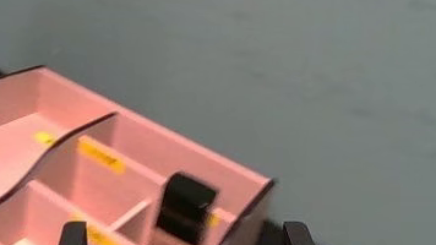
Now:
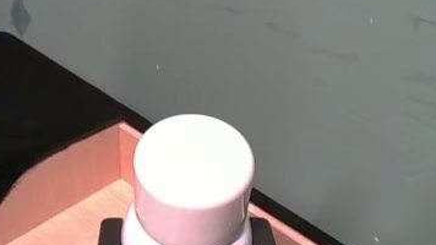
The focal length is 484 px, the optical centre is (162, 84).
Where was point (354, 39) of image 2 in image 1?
[201, 28]
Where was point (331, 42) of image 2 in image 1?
[186, 29]
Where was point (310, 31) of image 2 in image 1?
[173, 22]
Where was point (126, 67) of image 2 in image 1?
[28, 51]
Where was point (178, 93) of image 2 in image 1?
[72, 71]
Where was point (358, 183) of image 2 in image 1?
[200, 129]
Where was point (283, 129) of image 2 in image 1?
[151, 94]
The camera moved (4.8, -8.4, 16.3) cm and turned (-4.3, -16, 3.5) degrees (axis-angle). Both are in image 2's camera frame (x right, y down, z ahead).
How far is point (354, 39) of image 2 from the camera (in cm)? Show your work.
In image 1: (201, 28)
Lens distortion: small
Corrected for the turn = (201, 28) rotated by (4.3, 16, -3.5) degrees = (340, -21)
Disparity in y = -21 - 39 = -60 px
Pixels from centre = -21 - 84 = -105 px
Depth = (focal length * move down - pixels from centre * move ahead) / disparity = (484 * (-8.4) - (-105) * 16.3) / (-60) = (-4065.6 - (-1711.5)) / (-60) = -2354.1 / (-60) = 39.2 cm
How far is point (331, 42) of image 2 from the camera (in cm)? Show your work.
In image 1: (186, 29)
Lens distortion: small
Corrected for the turn = (186, 29) rotated by (4.3, 16, -3.5) degrees = (323, -18)
Disparity in y = -18 - 42 = -60 px
Pixels from centre = -18 - 84 = -102 px
Depth = (focal length * move down - pixels from centre * move ahead) / disparity = (484 * (-8.4) - (-102) * 16.3) / (-60) = (-4065.6 - (-1662.6)) / (-60) = -2403 / (-60) = 40.0 cm
